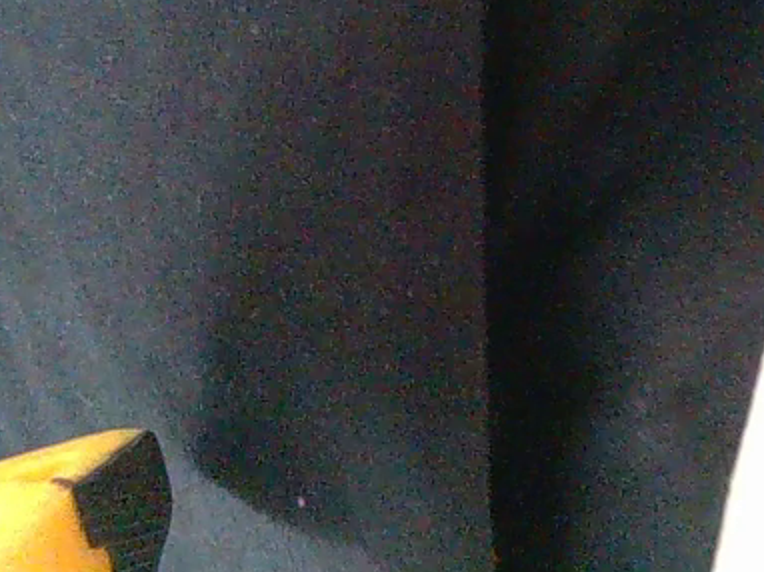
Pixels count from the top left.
Q1. Give the end-effector-frame move to the black t-shirt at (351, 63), all three parts. Reply in plain English.
A1. Relative to the gripper's fingertips, the black t-shirt is positioned 1.8 centimeters left, 4.2 centimeters up and 2.7 centimeters forward.

